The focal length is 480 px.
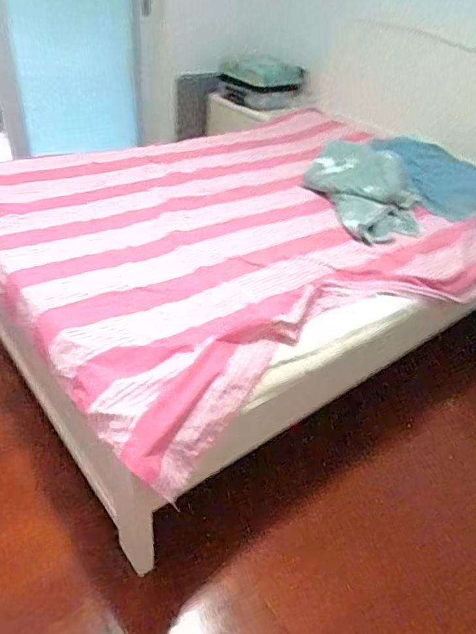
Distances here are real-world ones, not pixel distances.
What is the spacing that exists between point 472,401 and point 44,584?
5.919 ft

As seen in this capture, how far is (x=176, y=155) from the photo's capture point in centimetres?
195.4

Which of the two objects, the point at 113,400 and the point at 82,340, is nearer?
the point at 113,400

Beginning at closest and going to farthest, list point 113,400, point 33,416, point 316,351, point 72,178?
point 113,400, point 316,351, point 33,416, point 72,178

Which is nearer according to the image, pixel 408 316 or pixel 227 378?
pixel 227 378

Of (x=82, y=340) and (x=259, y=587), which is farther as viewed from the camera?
(x=259, y=587)

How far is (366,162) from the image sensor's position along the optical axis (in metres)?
1.807

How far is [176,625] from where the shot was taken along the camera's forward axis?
115.2 cm

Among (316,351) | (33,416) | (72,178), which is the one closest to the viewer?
(316,351)

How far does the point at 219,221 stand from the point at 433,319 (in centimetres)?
78.4

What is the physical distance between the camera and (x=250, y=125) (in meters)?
2.262

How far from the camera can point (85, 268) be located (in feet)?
4.525

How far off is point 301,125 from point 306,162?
0.326 metres

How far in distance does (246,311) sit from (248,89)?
4.518 ft

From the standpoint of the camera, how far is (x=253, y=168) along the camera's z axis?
190.0 cm

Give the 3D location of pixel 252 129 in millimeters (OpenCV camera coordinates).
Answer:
(64, -851, 2154)

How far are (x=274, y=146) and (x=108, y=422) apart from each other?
1.525 m

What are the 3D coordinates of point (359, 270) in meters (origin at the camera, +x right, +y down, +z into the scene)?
(0.370, -0.141, 1.451)

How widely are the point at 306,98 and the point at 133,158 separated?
0.897 metres

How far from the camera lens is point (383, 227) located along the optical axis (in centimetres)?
165.0

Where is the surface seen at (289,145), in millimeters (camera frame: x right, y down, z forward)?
(225, -742, 2057)

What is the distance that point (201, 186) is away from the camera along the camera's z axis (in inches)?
71.14

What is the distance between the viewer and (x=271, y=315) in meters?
1.227
